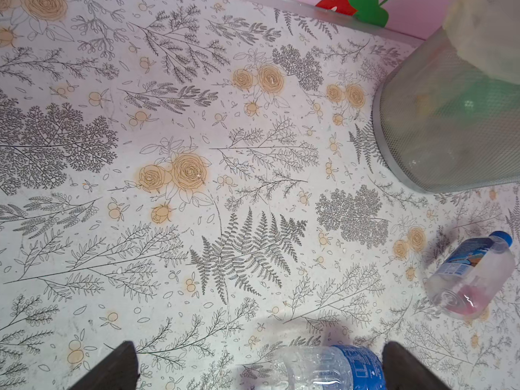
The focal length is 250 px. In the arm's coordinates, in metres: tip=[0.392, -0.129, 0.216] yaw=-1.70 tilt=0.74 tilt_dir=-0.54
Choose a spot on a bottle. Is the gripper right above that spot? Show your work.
Bottle: pixel (466, 281)
Where the gripper would land: (201, 292)
Error right in the image ≈ 0.362 m
Error up in the image ≈ 0.005 m
Image right, in the arm's axes = (cos(yaw), sin(yaw)) = (cos(-1.70), sin(-1.70)) = (-0.129, -0.992)
Image up, in the arm's axes = (-sin(yaw), cos(yaw)) = (0.992, -0.129)
Move = error right · image right + error up · image up = 0.362 · (-0.129, -0.992) + 0.005 · (0.992, -0.129) = (-0.042, -0.360) m
New position = tip + move = (0.392, -0.129) + (-0.042, -0.360) = (0.350, -0.489) m
Distance to move = √((-0.042)² + (-0.360)²) = 0.362 m
Lined up (within 0.02 m)? 0.362 ≥ 0.02, so no
